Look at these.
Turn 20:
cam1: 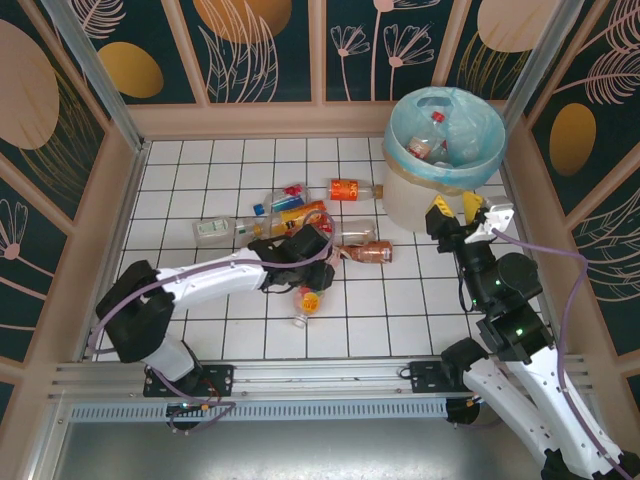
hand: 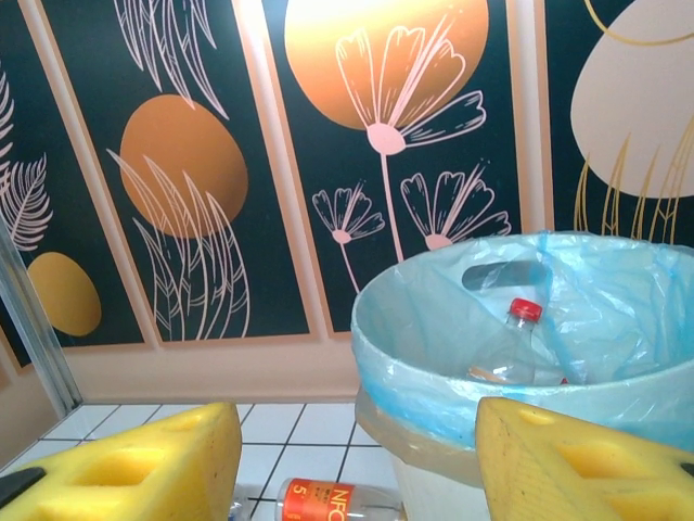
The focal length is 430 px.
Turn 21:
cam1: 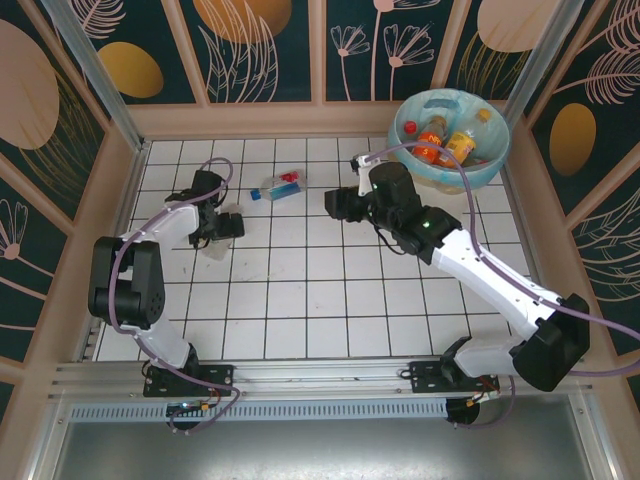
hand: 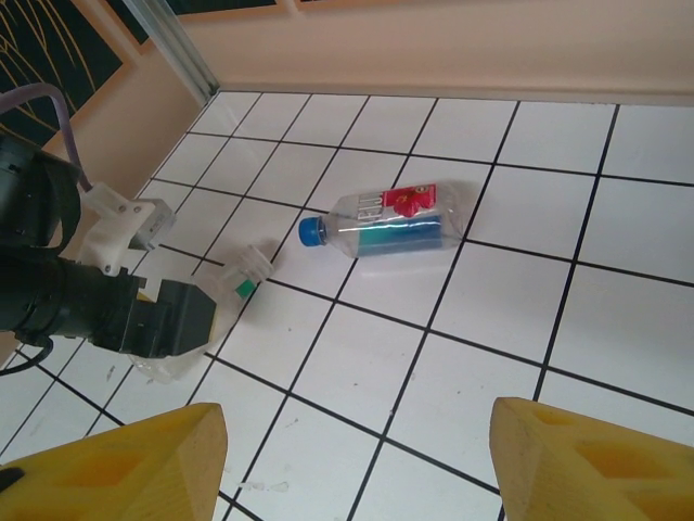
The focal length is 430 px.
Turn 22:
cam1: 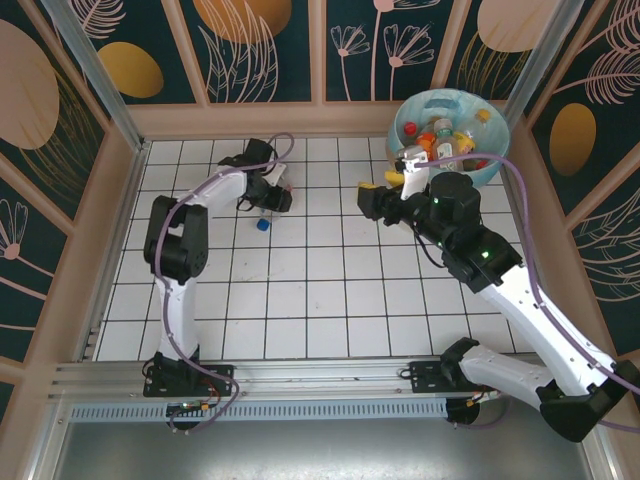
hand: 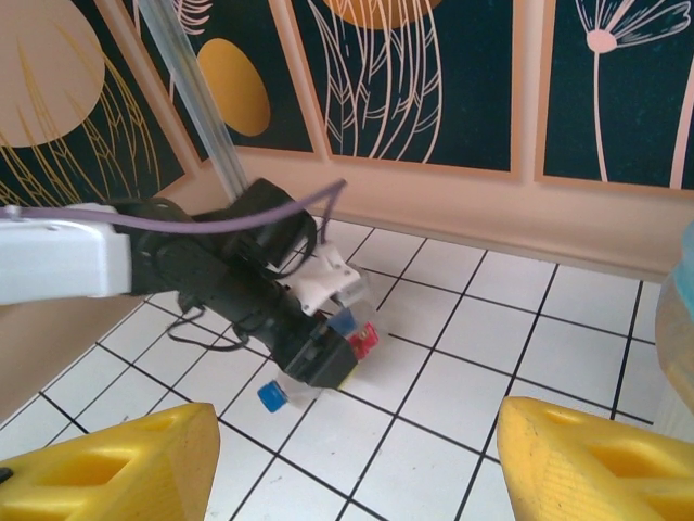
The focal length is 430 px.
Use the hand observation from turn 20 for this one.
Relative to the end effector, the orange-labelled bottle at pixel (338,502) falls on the left.
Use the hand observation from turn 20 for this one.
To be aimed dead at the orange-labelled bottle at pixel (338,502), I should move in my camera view down.
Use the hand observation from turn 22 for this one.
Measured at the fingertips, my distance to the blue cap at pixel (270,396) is 39.3 centimetres.
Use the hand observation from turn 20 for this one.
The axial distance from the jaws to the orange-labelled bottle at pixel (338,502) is 23.0 centimetres.
